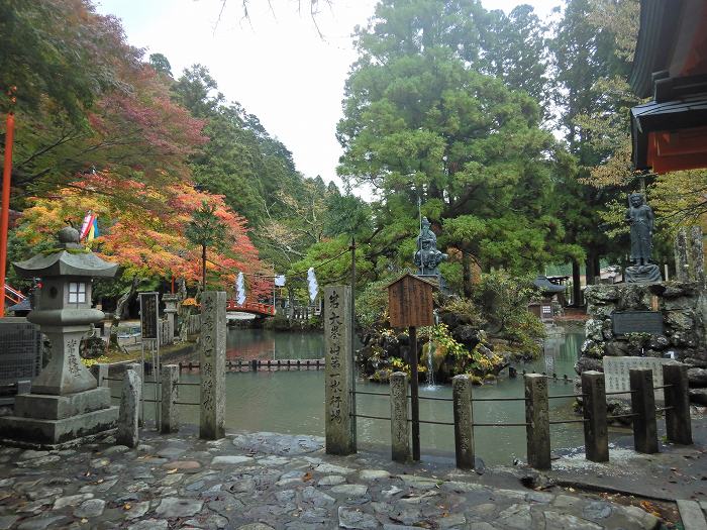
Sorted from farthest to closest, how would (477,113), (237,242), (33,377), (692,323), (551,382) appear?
(237,242) > (477,113) > (551,382) > (692,323) > (33,377)

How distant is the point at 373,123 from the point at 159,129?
1061 cm

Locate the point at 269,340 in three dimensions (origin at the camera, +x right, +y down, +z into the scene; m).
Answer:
(-5.05, 4.54, 24.73)

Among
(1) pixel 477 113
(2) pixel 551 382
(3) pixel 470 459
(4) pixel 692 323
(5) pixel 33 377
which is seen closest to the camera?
(3) pixel 470 459

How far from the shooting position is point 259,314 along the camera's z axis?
27938mm

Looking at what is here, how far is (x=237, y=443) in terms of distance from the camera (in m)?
5.92

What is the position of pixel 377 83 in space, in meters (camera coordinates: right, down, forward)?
(1.08, -8.28, 18.80)

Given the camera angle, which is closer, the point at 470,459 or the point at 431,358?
the point at 470,459

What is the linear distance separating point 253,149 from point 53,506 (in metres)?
35.9

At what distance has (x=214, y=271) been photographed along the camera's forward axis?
20.4 meters

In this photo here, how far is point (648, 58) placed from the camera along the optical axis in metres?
3.38

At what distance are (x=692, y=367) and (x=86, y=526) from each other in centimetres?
1030

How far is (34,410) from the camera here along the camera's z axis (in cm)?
582

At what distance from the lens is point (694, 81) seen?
3148 millimetres

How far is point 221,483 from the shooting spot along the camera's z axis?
4539 millimetres

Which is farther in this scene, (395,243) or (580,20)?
(580,20)

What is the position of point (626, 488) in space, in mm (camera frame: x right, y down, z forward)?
(2798, 2286, 4227)

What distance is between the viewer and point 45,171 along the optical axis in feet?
29.9

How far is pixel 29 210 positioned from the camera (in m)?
13.7

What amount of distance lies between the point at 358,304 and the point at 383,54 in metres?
12.7

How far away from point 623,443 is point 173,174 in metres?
10.2

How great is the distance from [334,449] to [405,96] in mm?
15931

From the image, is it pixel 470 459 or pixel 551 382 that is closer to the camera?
pixel 470 459
